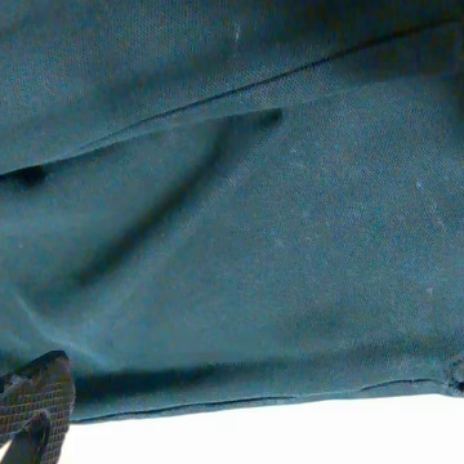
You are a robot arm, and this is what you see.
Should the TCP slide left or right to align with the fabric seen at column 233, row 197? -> left
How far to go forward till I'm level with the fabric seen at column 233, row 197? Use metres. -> 0.08 m
